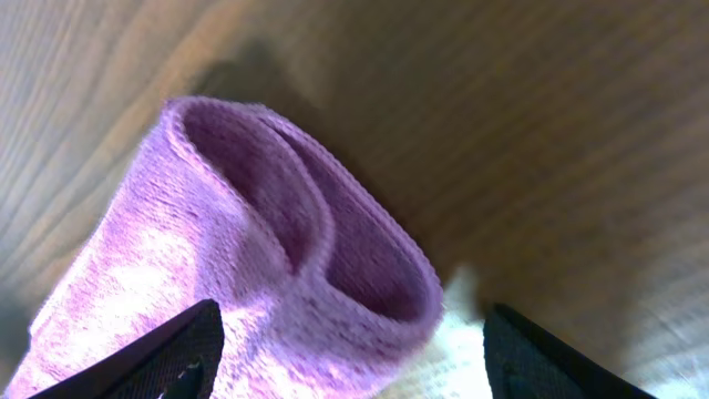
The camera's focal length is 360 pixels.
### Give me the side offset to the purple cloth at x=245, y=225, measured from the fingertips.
Left by 3.1 cm.

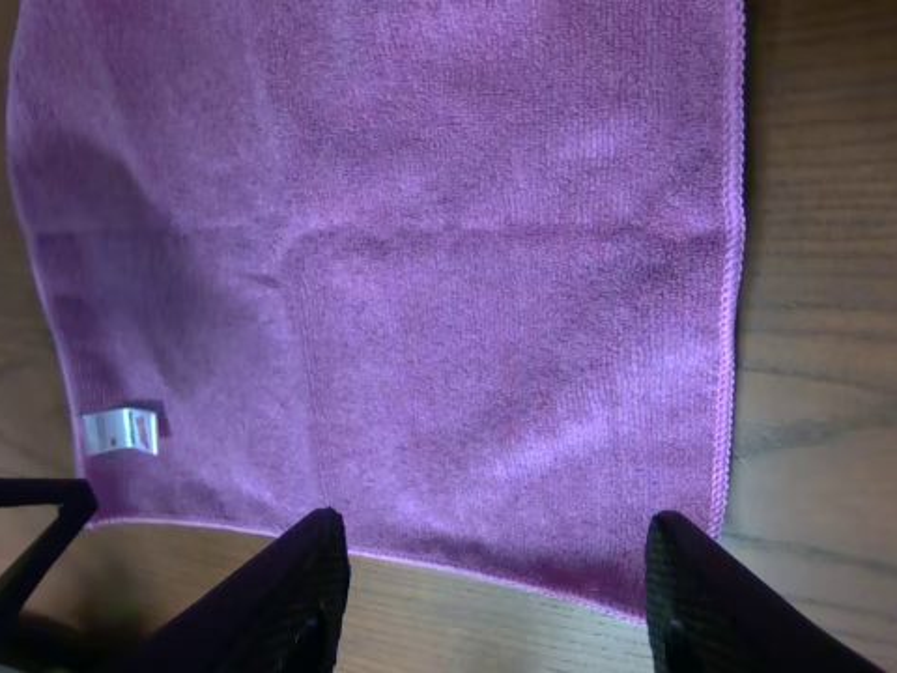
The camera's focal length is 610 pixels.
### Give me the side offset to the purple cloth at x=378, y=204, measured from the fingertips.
Left by 4.3 cm.

